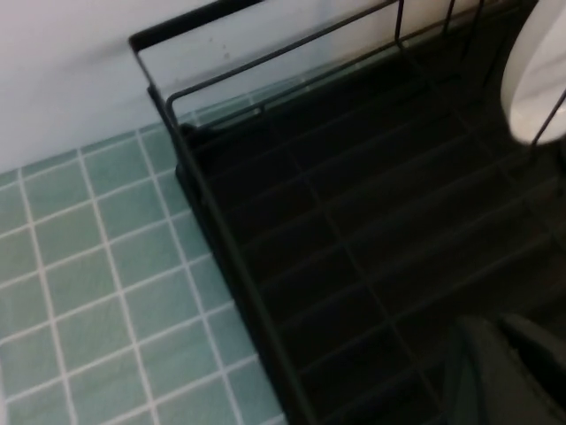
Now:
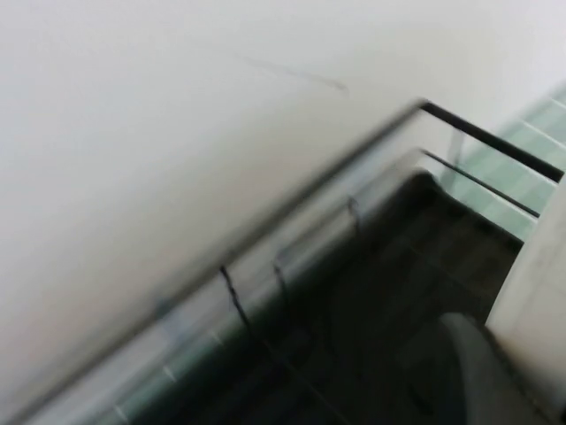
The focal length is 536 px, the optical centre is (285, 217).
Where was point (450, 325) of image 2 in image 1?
on the gripper
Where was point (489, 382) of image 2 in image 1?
on the gripper
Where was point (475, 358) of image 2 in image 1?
on the gripper
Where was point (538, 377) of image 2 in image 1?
on the gripper
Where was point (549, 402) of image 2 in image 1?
on the gripper
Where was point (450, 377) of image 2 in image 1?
on the gripper
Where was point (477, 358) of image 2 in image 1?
on the gripper
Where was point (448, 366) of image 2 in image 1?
on the gripper
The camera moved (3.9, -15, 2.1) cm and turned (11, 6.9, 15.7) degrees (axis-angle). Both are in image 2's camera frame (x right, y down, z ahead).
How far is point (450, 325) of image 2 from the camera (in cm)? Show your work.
Same point in image 1: it moves with the camera, so can't triangulate
Depth by eye ≈ 10.9 cm
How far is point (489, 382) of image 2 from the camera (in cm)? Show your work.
Same point in image 1: it moves with the camera, so can't triangulate
Depth by eye ≈ 8.6 cm
